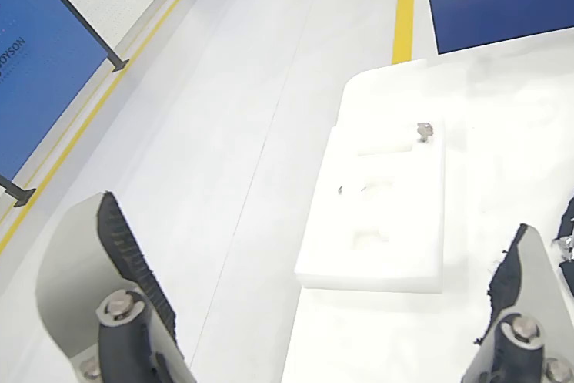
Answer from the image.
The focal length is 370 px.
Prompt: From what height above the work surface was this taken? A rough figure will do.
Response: It's 0.46 meters up.

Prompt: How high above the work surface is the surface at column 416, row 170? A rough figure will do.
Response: It's 0.03 meters up.

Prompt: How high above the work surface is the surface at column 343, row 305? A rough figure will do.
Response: It's 0.00 meters up.

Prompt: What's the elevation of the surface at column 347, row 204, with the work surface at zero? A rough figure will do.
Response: Its height is 0.03 meters.

